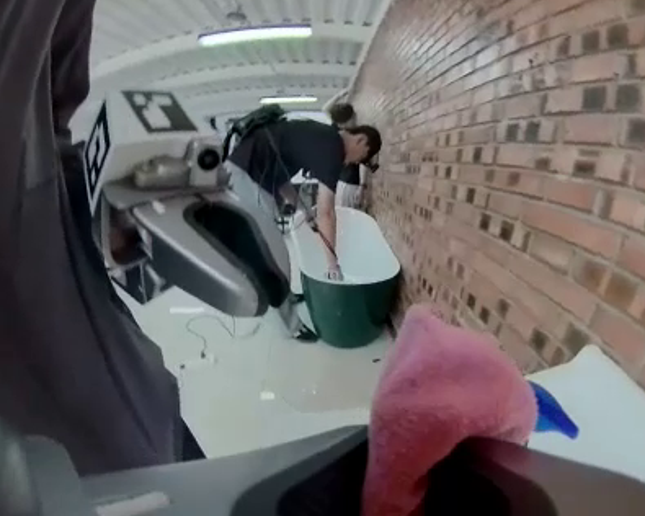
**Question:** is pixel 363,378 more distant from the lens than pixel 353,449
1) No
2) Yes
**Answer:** 2) Yes

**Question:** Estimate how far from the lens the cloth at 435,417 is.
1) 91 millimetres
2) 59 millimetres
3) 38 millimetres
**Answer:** 2) 59 millimetres

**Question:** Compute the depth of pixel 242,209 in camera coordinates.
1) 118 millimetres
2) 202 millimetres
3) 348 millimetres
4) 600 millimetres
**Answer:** 2) 202 millimetres

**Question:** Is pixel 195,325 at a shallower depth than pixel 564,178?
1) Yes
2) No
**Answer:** 2) No

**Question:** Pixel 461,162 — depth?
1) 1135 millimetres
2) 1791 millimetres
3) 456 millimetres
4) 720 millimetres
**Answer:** 4) 720 millimetres

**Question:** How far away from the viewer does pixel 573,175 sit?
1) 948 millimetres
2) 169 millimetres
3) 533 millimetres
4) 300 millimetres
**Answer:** 4) 300 millimetres

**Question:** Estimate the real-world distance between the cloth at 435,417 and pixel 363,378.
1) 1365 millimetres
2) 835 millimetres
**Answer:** 1) 1365 millimetres

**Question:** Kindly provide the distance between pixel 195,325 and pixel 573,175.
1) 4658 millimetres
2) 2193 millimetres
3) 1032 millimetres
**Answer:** 2) 2193 millimetres

